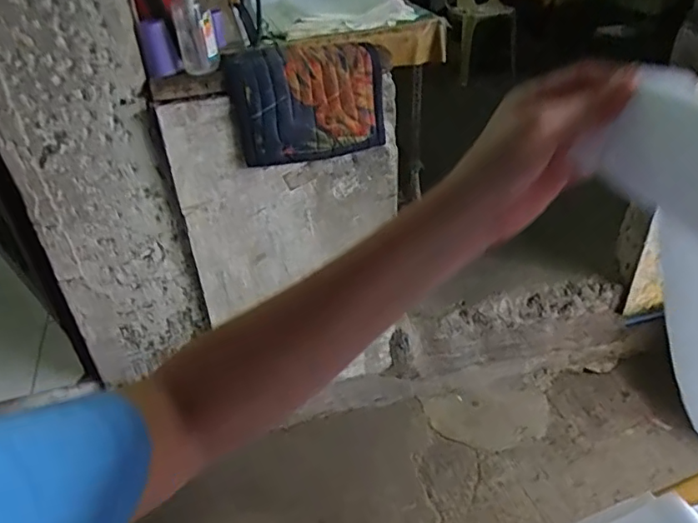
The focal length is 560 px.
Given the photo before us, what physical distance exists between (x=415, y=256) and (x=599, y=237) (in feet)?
6.47

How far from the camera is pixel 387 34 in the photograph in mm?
1642

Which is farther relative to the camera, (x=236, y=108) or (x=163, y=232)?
(x=163, y=232)

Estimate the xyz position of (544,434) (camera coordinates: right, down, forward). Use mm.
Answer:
(596, 526, 1674)

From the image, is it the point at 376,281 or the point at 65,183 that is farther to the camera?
the point at 65,183

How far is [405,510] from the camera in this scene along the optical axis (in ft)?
4.85

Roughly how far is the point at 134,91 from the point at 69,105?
13.3cm

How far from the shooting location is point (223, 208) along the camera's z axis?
129.8 centimetres

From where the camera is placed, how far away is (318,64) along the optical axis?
1189 mm

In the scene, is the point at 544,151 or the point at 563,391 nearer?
the point at 544,151

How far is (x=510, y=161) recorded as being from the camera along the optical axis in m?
0.31

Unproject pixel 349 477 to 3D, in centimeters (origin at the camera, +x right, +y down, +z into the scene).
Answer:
(0.3, 59.5, 152.9)

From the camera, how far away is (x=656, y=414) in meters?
1.75

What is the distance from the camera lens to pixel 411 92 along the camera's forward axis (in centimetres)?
174.5

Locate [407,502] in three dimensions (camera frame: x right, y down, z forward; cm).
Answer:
(15.8, 65.3, 149.9)

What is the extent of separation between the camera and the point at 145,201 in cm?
127.3

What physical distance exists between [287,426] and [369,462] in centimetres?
26.0

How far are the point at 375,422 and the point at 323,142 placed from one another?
2.909 feet

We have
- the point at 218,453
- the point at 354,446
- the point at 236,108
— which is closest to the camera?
the point at 218,453

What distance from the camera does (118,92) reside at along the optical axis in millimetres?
1112

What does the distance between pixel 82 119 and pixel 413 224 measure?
104.2 centimetres

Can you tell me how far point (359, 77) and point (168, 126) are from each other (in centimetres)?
41.9

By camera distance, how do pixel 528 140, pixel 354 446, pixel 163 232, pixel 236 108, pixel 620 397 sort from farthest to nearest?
pixel 620 397 > pixel 354 446 > pixel 163 232 > pixel 236 108 > pixel 528 140
